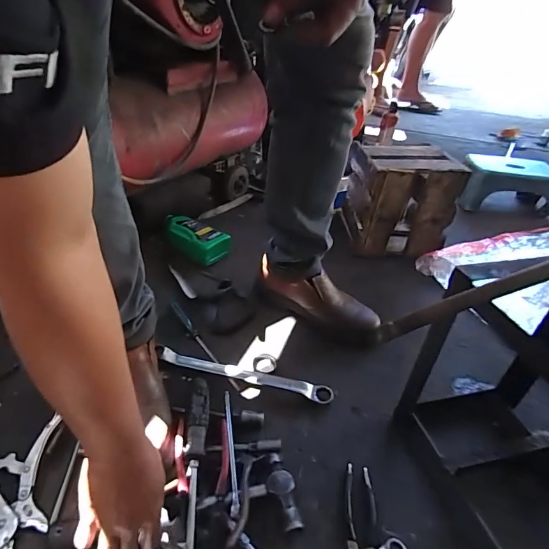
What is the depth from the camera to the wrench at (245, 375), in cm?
66.8
